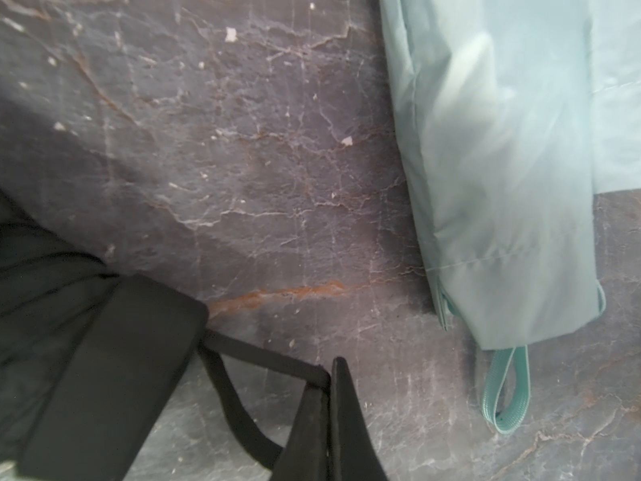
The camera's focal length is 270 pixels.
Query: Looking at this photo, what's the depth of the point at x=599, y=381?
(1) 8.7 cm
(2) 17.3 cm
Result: 2
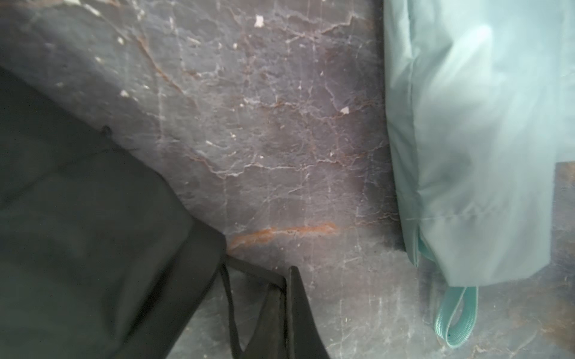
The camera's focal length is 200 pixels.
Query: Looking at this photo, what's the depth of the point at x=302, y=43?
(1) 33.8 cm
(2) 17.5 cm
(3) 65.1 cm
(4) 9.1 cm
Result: 4
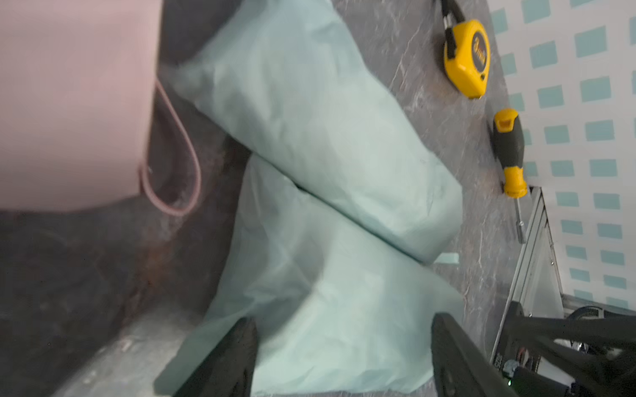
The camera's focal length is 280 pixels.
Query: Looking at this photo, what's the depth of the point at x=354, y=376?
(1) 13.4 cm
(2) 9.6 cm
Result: 1
